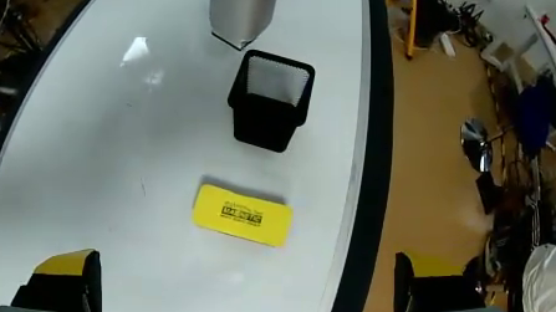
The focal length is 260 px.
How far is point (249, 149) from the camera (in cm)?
34.2
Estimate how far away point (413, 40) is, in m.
1.452
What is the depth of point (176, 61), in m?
0.388
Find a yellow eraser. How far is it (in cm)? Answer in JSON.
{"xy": [250, 218], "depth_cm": 28.5}
